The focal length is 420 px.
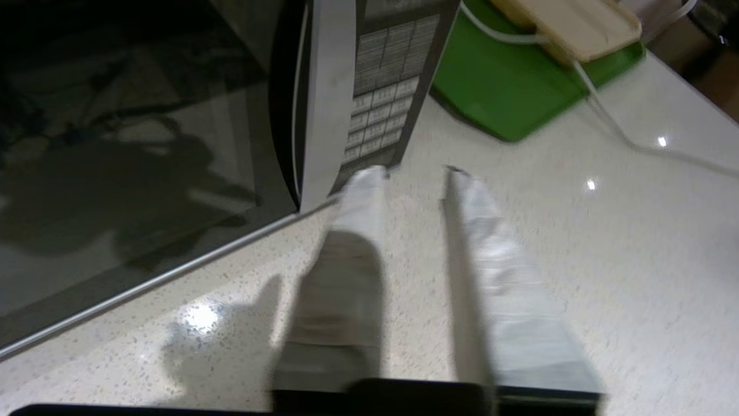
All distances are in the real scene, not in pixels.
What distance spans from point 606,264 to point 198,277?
17.14 inches

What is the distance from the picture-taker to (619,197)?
536 millimetres

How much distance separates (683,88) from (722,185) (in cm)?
20.7

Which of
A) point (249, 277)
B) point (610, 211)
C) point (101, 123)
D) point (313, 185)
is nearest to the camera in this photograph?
point (101, 123)

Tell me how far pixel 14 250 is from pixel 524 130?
21.21 inches

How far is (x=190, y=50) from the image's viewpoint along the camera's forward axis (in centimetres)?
19.4

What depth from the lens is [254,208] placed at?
330mm

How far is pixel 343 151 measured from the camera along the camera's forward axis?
0.292 m

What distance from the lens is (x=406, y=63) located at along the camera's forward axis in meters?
0.280

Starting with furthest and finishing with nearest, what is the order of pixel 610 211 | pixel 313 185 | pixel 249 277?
pixel 610 211, pixel 249 277, pixel 313 185

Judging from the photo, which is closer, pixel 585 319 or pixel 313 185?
pixel 313 185

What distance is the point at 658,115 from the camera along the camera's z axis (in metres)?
0.648

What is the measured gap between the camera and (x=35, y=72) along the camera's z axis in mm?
162

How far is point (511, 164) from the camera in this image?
1.753ft

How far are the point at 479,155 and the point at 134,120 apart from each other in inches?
16.38

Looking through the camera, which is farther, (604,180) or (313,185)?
(604,180)

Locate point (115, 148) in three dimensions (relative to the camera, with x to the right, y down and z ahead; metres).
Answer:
(-0.127, -0.030, 0.210)

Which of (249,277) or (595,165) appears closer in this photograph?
(249,277)

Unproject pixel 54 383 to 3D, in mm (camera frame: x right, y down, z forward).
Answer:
(-241, 134, 322)

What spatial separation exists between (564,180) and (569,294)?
0.160 m

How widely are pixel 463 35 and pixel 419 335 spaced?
0.485 metres

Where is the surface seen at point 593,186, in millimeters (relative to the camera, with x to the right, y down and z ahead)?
(290, -27, 538)

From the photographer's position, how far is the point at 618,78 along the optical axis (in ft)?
2.238
